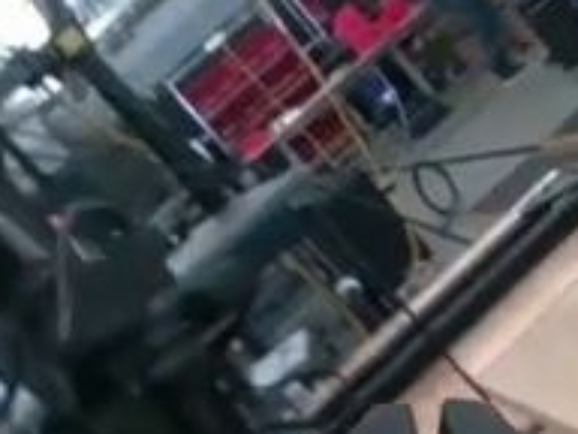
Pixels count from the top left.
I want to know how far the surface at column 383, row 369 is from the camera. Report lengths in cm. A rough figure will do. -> 85 centimetres.
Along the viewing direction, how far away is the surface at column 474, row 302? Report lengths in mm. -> 854 millimetres.
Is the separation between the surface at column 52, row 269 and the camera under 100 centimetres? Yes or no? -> Yes.
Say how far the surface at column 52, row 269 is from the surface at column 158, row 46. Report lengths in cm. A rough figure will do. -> 380 centimetres.
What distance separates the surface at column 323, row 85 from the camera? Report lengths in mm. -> 4308 millimetres.
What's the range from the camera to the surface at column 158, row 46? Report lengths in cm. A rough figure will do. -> 419 centimetres.
